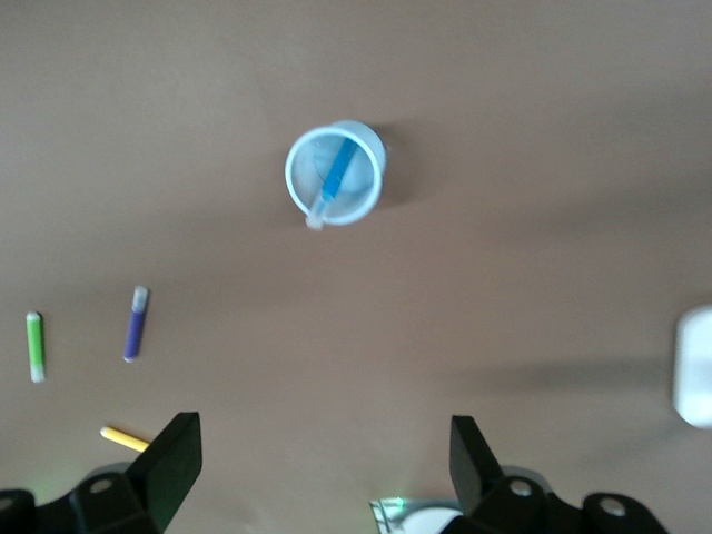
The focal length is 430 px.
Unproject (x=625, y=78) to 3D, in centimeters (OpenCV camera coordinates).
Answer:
(26.1, -18.6, 41.6)

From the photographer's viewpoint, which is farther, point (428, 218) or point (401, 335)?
point (401, 335)

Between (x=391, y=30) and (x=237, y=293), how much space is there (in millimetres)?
369

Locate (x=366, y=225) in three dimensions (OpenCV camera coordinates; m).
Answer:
(0.009, -0.052, 0.518)

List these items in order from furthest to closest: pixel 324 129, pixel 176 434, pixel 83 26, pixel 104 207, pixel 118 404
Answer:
pixel 118 404 → pixel 104 207 → pixel 83 26 → pixel 324 129 → pixel 176 434

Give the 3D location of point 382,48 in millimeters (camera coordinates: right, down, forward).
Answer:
(24, -225, 437)

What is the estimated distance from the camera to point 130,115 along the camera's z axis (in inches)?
19.85

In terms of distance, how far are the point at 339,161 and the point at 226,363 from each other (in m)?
0.366

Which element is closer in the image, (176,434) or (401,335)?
(176,434)

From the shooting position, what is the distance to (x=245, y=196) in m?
0.525

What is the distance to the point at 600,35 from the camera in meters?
0.405

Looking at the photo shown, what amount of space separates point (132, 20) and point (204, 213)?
220 millimetres

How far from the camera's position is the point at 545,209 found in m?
0.479

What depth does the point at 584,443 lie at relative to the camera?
0.602 metres

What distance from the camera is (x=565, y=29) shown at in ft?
1.335

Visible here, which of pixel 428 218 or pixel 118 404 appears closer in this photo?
pixel 428 218

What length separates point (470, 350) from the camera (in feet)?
1.860

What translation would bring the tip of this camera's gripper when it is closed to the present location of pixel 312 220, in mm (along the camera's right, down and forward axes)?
(-34, -105, 248)

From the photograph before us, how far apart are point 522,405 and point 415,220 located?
0.304 meters

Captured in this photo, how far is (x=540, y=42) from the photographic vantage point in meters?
0.415

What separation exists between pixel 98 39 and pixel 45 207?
23.9 centimetres

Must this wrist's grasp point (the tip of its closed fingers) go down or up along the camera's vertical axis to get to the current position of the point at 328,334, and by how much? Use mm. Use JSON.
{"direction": "down", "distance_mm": 30}

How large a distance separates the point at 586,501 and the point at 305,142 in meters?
0.358

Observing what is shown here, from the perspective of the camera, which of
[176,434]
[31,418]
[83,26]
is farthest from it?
[31,418]

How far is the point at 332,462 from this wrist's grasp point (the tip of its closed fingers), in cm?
58.3

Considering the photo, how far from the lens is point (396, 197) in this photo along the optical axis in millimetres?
498

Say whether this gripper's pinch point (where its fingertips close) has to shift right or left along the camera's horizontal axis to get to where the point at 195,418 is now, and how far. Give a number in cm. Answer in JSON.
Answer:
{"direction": "left", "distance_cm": 4.7}
